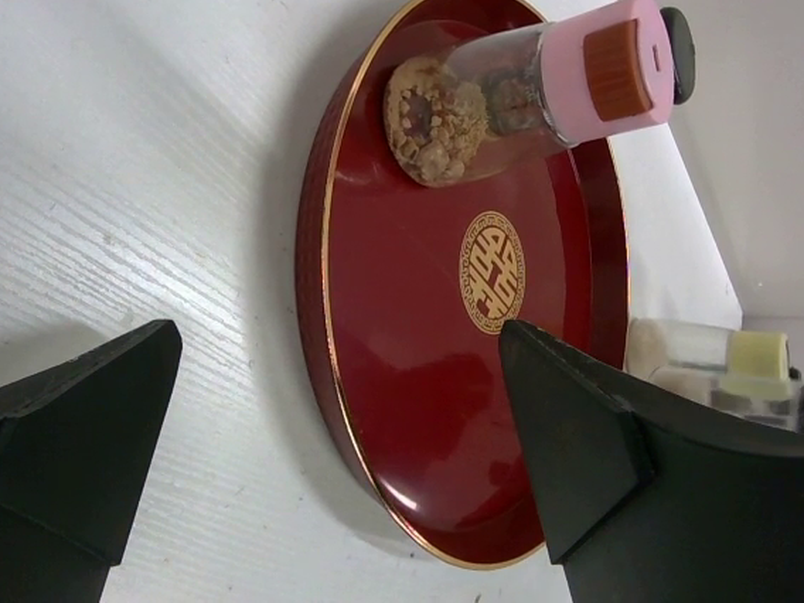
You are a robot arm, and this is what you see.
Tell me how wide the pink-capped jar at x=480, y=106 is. Close to 0.050 m.
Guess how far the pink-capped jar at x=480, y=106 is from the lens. Looks like 0.224 m.
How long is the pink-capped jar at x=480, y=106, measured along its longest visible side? Best guess, 0.140 m.
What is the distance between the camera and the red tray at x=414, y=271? I'd say 0.266 m.
